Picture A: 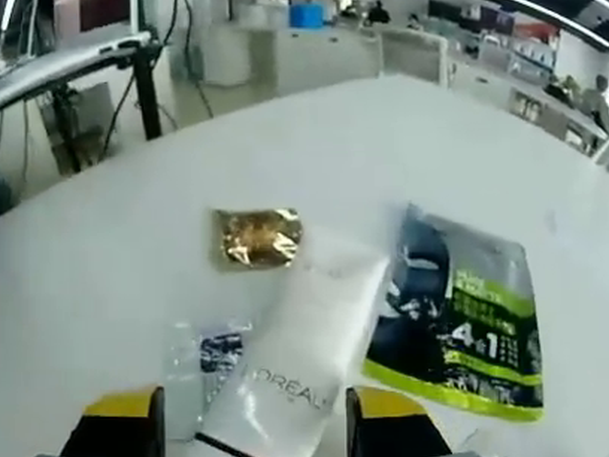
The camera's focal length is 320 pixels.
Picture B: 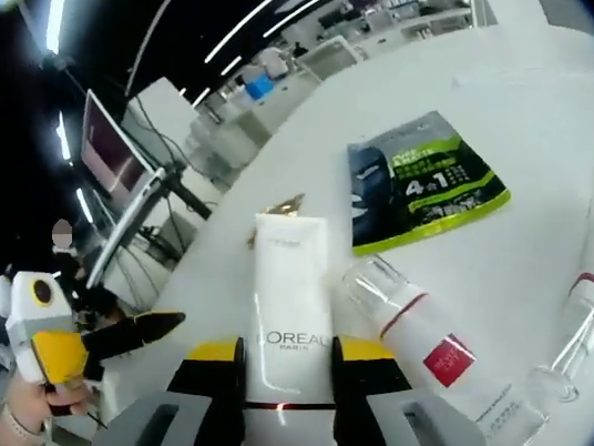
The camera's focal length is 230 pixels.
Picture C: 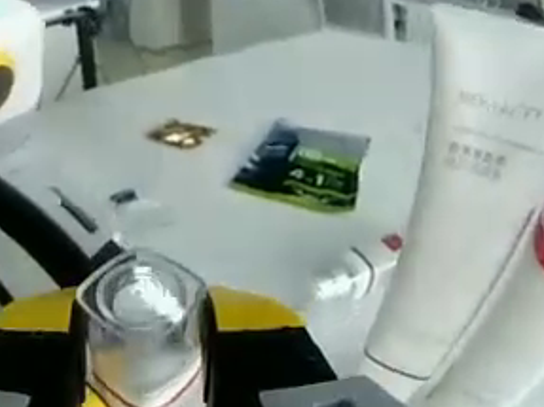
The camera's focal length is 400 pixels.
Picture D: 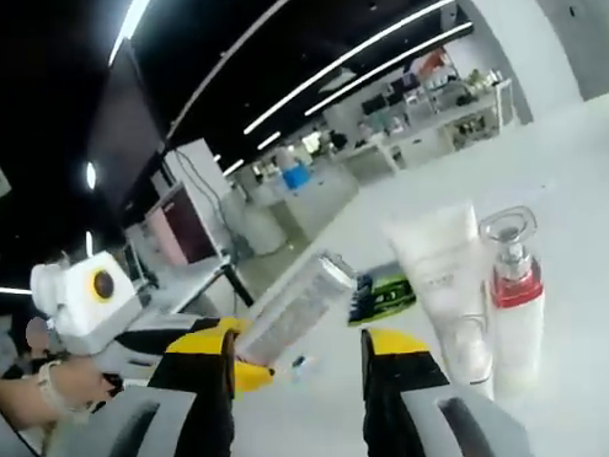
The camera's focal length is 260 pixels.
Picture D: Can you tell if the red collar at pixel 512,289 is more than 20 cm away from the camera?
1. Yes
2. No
2
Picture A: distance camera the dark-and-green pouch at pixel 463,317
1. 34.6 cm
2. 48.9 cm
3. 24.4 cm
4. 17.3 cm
4
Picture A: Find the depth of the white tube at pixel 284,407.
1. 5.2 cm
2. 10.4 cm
2
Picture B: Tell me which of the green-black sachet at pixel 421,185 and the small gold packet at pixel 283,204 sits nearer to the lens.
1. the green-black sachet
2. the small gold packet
1
